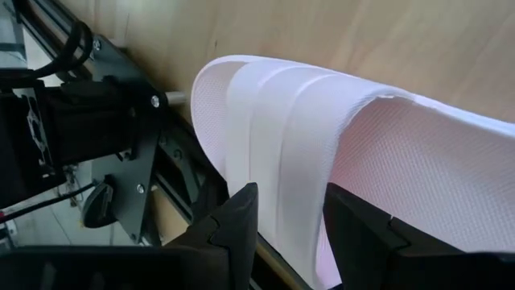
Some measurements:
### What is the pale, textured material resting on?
A wooden surface

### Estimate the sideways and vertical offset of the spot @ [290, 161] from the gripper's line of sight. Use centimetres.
0.2 to the right / 1.5 up

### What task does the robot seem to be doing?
Handling or folding white fabric

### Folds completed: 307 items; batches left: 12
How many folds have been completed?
307 items

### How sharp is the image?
Somewhat soft and blurry

